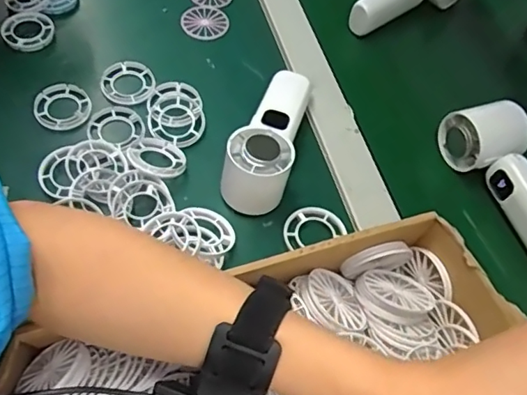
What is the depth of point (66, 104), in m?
0.489
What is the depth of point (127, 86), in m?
0.511
